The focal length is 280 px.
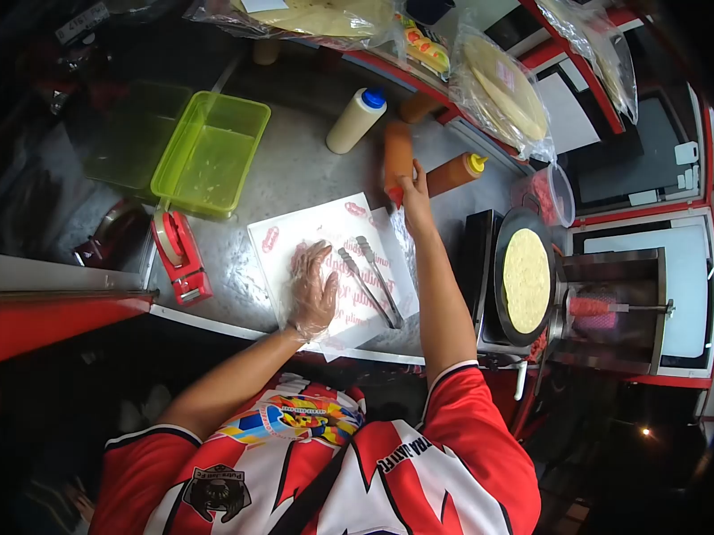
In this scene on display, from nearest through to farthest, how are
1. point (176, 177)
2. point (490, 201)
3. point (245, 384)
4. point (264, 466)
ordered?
1. point (264, 466)
2. point (245, 384)
3. point (176, 177)
4. point (490, 201)

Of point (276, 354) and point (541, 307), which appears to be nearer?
point (276, 354)

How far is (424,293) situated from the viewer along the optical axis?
1.558ft

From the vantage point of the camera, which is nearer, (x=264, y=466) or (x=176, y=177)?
(x=264, y=466)

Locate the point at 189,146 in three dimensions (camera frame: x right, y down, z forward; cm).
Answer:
(-31.3, -23.5, 41.5)

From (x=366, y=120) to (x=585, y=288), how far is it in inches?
40.76

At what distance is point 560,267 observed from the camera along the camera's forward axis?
893 mm

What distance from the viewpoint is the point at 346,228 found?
552mm

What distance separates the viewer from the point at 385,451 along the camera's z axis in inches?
9.91

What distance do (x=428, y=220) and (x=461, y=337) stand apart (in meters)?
0.209

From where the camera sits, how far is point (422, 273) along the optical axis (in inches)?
19.03

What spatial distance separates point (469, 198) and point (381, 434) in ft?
2.212

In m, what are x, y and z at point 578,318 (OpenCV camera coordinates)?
(0.871, 0.189, 0.790)

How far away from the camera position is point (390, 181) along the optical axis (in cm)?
52.2

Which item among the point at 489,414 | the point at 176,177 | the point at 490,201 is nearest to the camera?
the point at 489,414

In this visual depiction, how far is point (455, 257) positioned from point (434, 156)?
274mm

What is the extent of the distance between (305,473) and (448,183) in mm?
574

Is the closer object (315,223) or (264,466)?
(264,466)

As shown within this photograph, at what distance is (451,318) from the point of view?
0.429m

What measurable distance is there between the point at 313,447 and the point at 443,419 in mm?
168

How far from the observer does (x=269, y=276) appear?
1.599 ft

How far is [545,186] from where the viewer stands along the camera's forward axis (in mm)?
754

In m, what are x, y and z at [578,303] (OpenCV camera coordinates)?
(0.784, 0.121, 0.719)
